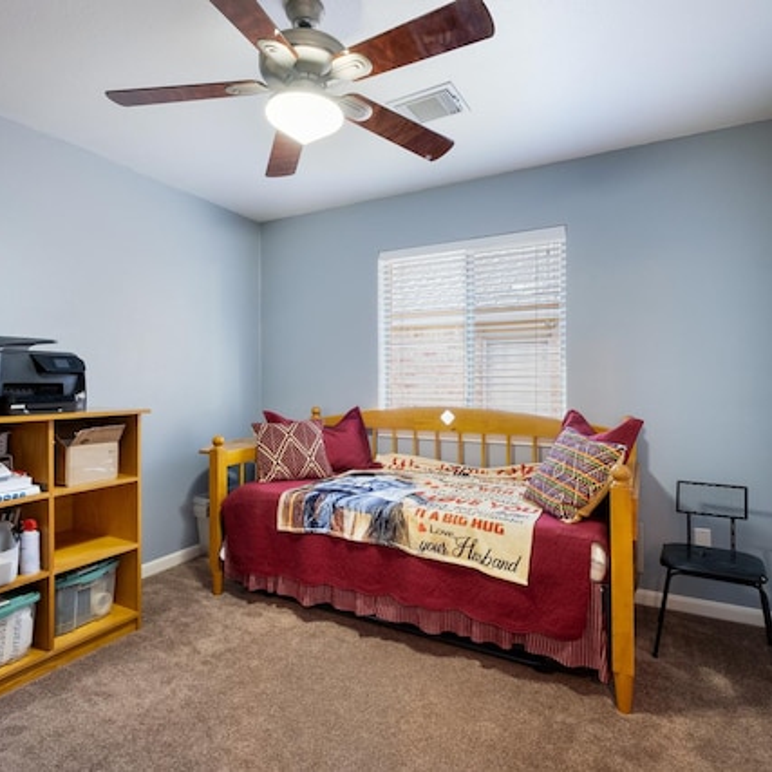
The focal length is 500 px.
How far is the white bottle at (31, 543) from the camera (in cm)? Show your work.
Edge pixels: (29, 517), (29, 575)
Physical size: about 23.0 cm
Size in pixels = 575 - 517 = 58 px
Distance from the camera = focal length * physical size / size in pixels = 500 * 23.0 / 58 = 198.3 cm
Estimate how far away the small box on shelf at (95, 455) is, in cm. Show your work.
Edge pixels: (56, 455), (119, 455)
Physical size: about 28.4 cm
Size in pixels = 119 - 56 = 63 px
Distance from the camera = focal length * physical size / size in pixels = 500 * 28.4 / 63 = 225.4 cm
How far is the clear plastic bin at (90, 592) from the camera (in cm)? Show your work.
Edge pixels: (118, 559), (56, 634)
Physical size: about 43.5 cm
Size in pixels = sqrt((118 - 56)^2 + (634 - 559)^2) = 97 px
Distance from the camera = focal length * physical size / size in pixels = 500 * 43.5 / 97 = 224.2 cm
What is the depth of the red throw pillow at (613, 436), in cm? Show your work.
Edge pixels: (567, 411), (637, 441)
Physical size: about 32.0 cm
Size in pixels = sqrt((637 - 567)^2 + (441 - 411)^2) = 76 px
Distance from the camera = focal length * physical size / size in pixels = 500 * 32.0 / 76 = 210.5 cm
